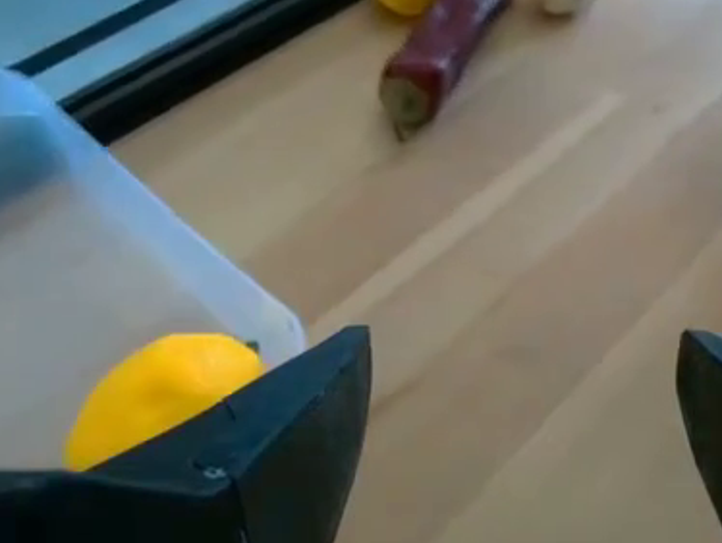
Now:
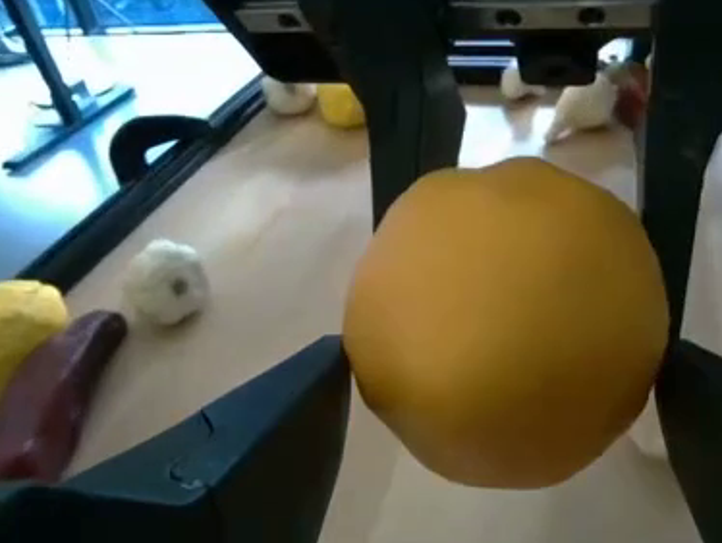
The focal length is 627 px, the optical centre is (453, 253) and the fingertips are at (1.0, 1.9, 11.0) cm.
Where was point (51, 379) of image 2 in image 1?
[466, 17]
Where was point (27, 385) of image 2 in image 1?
[443, 13]
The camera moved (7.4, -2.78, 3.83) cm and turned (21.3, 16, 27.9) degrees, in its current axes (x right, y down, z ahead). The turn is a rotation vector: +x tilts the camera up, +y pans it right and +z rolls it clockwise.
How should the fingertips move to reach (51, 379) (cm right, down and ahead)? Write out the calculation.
Same point in image 1: (466, 17)
Lens distortion: small
Corrected for the turn = (466, 17) rotated by (-21.3, -16, -27.9) degrees = (240, 311)
Parallax in x = 240 - 51 = 189 px
Pixels from centre = 240 - 453 = -213 px
Depth = (focal length * move right - pixels from centre * move ahead) / parallax = (627 * 7.4 - (-213) * 3.83) / 189 = (4639.8 - (-815.79)) / 189 = 5455.59 / 189 = 28.9 cm
Right of the camera ≈ -18.8 cm
Down from the camera ≈ 5.9 cm
From the fingertips = (right, down, depth) - fingertips = (-18.8, 5.9, 28.9) - (1.0, 1.9, 11.0) = (-19.8, 4.0, 17.9) cm
Between the fingers? no
